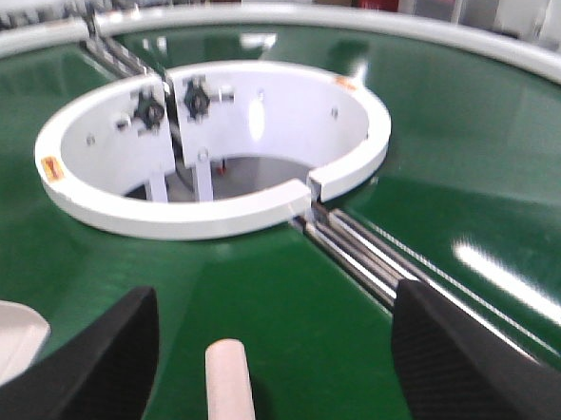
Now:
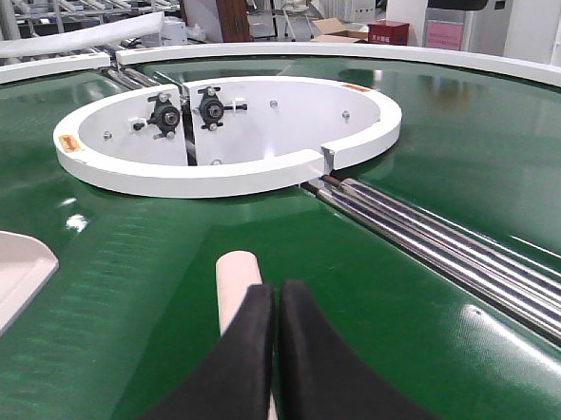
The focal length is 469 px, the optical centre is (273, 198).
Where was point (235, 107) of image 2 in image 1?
[221, 97]
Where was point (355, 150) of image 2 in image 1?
[343, 181]
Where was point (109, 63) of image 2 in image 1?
[88, 35]
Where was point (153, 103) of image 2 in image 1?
[136, 99]
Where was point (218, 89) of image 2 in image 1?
[203, 79]
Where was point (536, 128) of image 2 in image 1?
[524, 139]
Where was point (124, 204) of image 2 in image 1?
[112, 245]
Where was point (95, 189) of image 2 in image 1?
[81, 225]
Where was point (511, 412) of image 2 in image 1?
out of view
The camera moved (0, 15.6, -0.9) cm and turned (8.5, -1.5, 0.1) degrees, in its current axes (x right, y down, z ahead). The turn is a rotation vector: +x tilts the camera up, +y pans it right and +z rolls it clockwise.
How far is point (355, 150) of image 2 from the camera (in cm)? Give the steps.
In image 1: (343, 181)
Lens distortion: small
Without the rotation = (343, 181) rotated by (-8.5, 1.5, -0.1) degrees = (356, 251)
Shift in y = 251 - 150 = 101 px
Pixels from centre = 251 - 198 = 53 px
Depth = (focal length × move down - pixels from centre × move ahead) / shift = (469 × 15.6 - 53 × (-0.9)) / 101 = (7316.4 - (-47.7)) / 101 = 7364.1 / 101 = 72.9 cm
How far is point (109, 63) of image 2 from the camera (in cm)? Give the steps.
In image 1: (88, 35)
Lens distortion: small
Without the rotation = (88, 35) rotated by (-8.5, 1.5, -0.1) degrees = (109, 111)
Shift in y = 111 - 63 = 48 px
Pixels from centre = 111 - 198 = -87 px
Depth = (focal length × move down - pixels from centre × move ahead) / shift = (469 × 15.6 - (-87) × (-0.9)) / 48 = (7316.4 - 78.3) / 48 = 7238.1 / 48 = 150.8 cm
